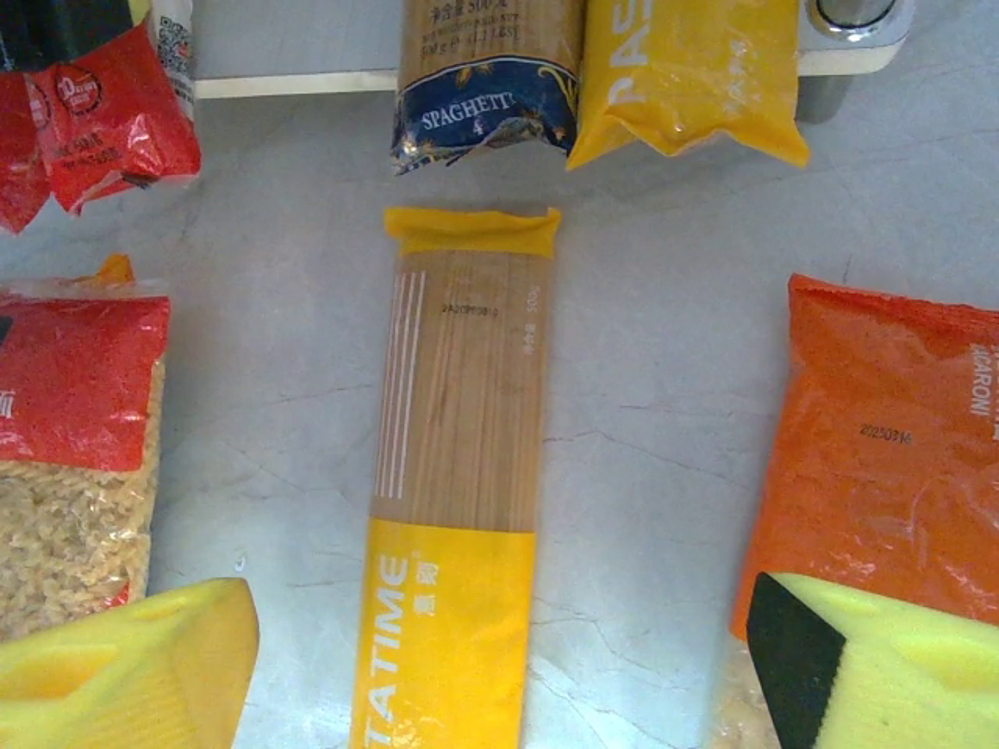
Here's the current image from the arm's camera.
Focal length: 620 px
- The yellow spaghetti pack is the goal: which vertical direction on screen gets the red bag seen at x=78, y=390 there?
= down
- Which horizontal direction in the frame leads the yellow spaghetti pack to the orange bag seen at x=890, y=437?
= right
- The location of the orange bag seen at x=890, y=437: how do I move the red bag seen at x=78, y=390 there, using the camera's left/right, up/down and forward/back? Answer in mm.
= right by 341, down by 15, back by 71
